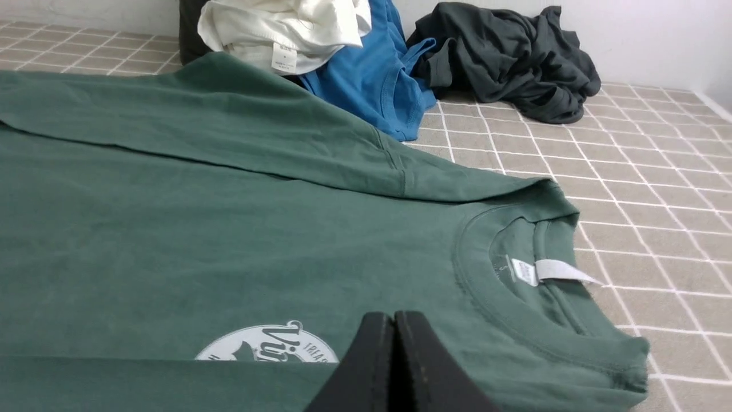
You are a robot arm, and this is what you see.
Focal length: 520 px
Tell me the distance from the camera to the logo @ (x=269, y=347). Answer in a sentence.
The camera is 12.0 inches from the logo @ (x=269, y=347).

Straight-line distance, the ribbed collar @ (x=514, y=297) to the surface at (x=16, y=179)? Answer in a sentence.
They're about 15.4 inches apart.

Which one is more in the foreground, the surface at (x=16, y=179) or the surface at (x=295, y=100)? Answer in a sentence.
It's the surface at (x=16, y=179).

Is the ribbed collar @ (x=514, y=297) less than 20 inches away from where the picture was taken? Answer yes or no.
yes

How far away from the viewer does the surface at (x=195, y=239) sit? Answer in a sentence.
It's roughly 14.9 inches from the lens.

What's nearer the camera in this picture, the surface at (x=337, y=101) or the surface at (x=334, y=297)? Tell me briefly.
The surface at (x=334, y=297), by the look of it.

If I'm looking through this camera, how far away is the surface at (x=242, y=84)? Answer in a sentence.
The surface at (x=242, y=84) sits about 21.4 inches away.

